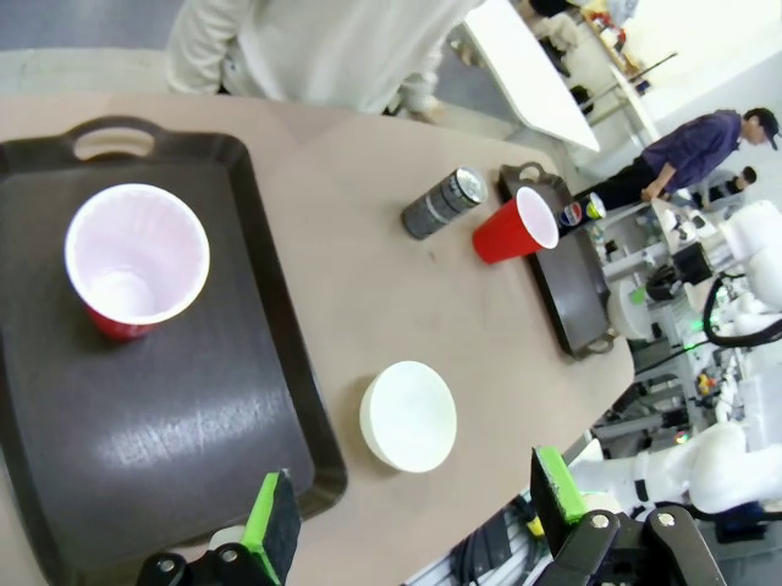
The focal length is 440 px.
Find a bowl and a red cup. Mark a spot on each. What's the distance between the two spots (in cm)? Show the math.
Bowl: pixel (408, 409), depth ≈ 43.7 cm
Red cup: pixel (522, 228), depth ≈ 59.1 cm
Offset in the image plane ≈ 26.6 cm
Depth offset = 59.1 − 43.7 = 15.4 cm
Total distance = √(offset in the image plane² + depth offset²) = √(26.6² + 15.4²) = 30.7 cm
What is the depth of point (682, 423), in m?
2.155
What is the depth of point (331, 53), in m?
0.516
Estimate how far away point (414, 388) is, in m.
0.450
